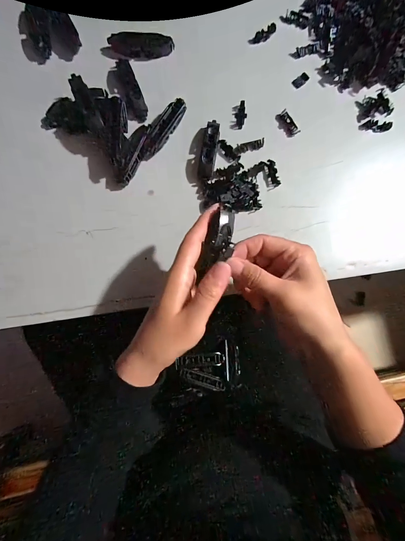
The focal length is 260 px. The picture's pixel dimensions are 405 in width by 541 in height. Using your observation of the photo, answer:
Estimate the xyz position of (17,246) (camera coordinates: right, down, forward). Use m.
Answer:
(-0.334, -0.044, 0.463)

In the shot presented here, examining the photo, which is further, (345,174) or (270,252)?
(345,174)

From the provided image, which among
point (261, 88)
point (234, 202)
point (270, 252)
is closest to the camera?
point (270, 252)

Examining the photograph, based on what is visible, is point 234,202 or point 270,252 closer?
point 270,252

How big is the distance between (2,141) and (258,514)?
26.54 inches

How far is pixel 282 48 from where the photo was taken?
345 millimetres

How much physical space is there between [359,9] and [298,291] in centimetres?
40.4

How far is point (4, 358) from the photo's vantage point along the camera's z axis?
1.120ft

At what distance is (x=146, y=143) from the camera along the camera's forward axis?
305 mm

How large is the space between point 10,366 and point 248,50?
0.53m

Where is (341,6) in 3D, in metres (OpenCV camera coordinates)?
(0.183, -0.349, 0.338)

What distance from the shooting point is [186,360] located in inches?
16.07

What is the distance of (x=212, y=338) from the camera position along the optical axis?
0.42 m

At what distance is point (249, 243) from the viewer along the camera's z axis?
225 millimetres

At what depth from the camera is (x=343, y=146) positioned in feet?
1.11

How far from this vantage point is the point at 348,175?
351 mm

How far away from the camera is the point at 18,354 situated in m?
0.36

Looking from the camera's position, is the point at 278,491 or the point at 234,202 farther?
the point at 278,491

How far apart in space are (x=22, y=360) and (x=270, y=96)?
1.619 ft

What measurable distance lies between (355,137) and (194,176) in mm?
222

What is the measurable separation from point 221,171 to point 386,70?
0.865ft

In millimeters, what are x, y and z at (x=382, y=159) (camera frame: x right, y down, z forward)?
(246, -152, 350)

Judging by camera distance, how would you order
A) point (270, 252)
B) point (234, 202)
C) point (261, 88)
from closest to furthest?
point (270, 252)
point (234, 202)
point (261, 88)
